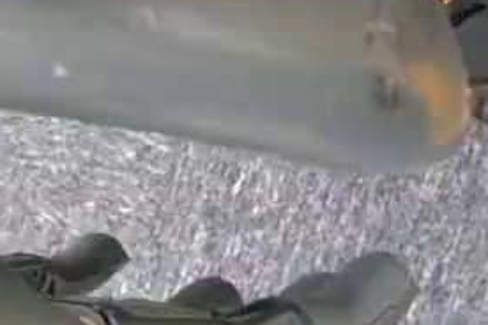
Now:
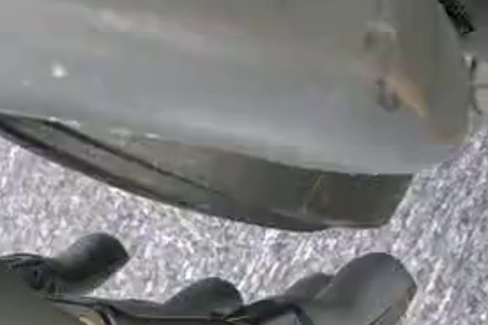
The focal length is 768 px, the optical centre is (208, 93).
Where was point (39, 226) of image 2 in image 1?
out of view
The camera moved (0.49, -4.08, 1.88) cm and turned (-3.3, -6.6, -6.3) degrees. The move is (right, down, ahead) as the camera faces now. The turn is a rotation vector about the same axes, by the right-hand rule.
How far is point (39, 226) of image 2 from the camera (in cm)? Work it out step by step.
Match in image 1: out of view, so can't triangulate
Depth by eye ≈ 103.5 cm
